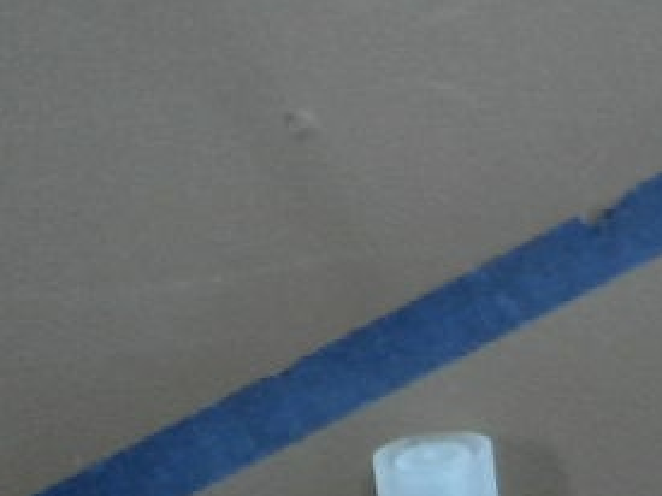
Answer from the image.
depth at point column 566, row 196: 148 mm
point column 386, row 333 observed depth: 152 mm
point column 343, row 461 depth value: 155 mm
point column 268, row 302 distance from lens: 154 mm
point column 152, row 160 z-depth: 153 mm
point column 600, row 335 depth (from camera): 150 mm
spatial distance point column 268, row 302 to point column 631, row 222: 50 mm
depth reading for point column 631, row 222: 148 mm
